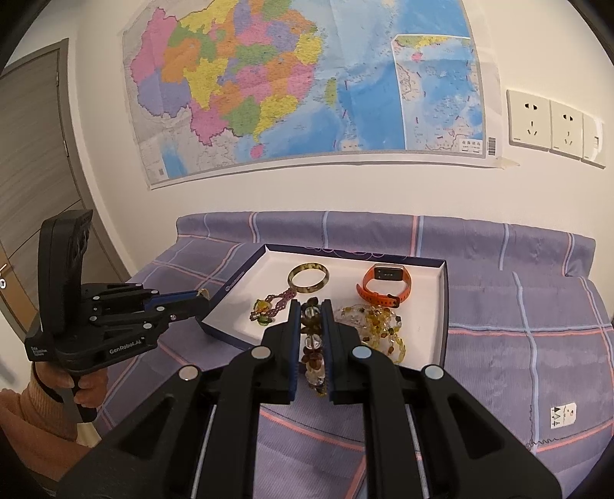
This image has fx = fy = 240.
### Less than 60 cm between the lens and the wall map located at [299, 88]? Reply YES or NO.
YES

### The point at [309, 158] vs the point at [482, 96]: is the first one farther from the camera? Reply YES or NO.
YES

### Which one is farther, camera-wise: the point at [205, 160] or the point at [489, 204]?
the point at [205, 160]

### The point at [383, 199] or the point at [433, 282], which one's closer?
the point at [433, 282]

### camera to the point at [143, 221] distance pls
83.9 cm

